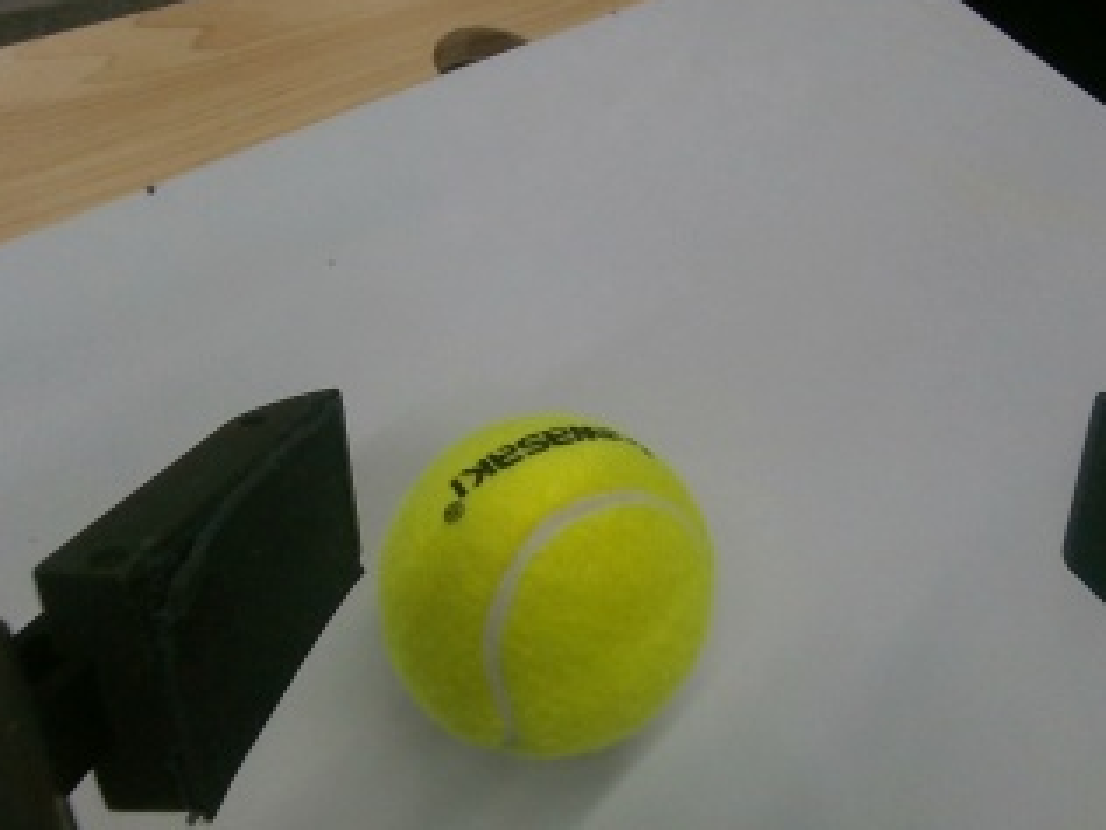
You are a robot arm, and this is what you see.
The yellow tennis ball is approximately 2.5 inches in width.
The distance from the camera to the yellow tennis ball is 5.0 inches.
